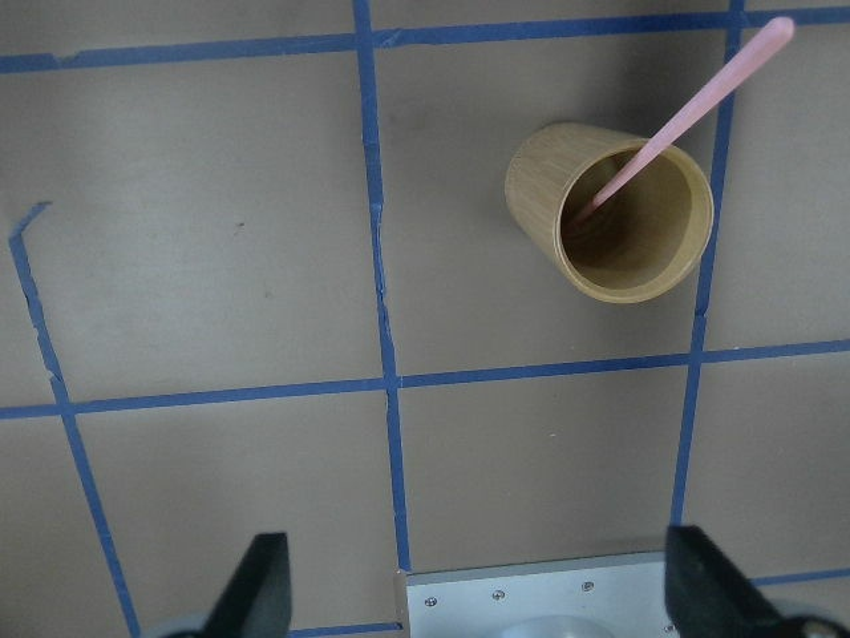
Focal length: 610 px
fingers-to-cylinder at pixel (611, 214) vertical offset, gripper frame: Up 10.4 centimeters.
approach-axis distance from the jaw tips to the cylinder at pixel (611, 214): 25.9 centimeters.
the cylinder at pixel (611, 214) left/right from fingers: Right 10.9 centimeters.
